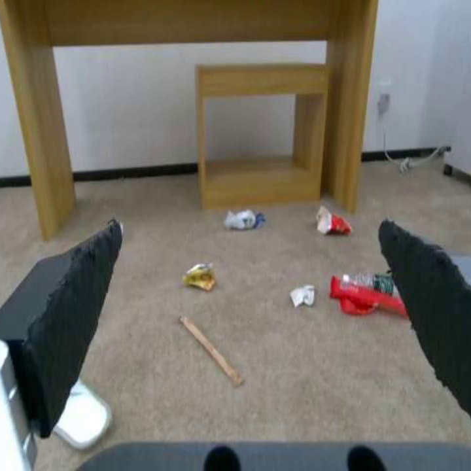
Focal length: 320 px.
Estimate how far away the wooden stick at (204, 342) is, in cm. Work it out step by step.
Actual span: about 23.1 cm
Edge pixels: (182, 316), (240, 384)
Span in the image = sqrt((240 - 182)^2 + (384 - 316)^2) = 89 px
Depth = focal length * actual span / span in the image = 320 * 23.1 / 89 = 83.1 cm
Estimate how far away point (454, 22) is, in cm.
185.8
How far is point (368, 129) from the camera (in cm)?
198.8
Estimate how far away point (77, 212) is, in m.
1.49
